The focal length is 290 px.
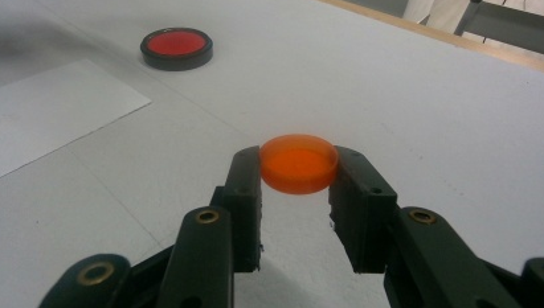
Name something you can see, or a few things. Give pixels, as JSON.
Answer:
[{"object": "flat orange disc", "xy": [298, 160]}]

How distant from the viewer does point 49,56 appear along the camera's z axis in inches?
10.70

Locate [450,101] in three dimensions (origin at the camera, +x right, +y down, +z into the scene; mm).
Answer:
(162, -48, 261)

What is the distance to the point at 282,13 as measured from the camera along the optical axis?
0.385 meters

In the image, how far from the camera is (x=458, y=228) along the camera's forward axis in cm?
16.6

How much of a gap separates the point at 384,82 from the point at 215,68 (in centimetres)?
16.3

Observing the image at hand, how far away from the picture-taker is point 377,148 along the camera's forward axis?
21.0cm

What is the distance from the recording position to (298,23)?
364mm

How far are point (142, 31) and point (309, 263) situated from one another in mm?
310

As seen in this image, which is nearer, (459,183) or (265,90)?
(459,183)

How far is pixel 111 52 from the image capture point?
28.5 centimetres

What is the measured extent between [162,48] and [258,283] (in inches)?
9.16

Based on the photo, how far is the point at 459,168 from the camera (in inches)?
7.89

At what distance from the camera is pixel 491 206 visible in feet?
0.586

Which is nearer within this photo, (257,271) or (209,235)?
(209,235)

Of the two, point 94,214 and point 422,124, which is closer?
point 94,214

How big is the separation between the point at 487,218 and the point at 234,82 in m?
0.212

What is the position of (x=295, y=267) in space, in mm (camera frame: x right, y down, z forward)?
(12, 57, 144)
